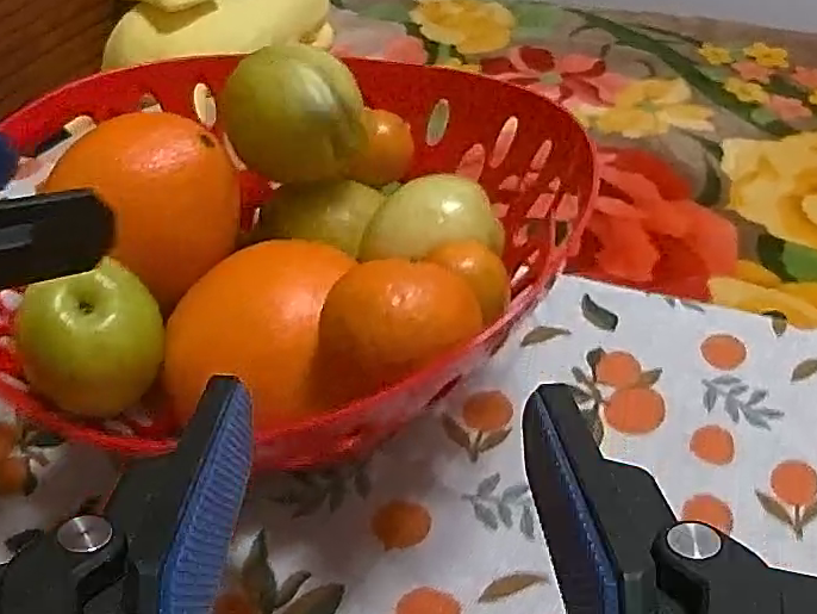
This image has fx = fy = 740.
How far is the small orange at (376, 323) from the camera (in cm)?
21.1
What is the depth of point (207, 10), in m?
0.997
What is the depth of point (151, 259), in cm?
24.9
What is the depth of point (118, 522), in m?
0.084
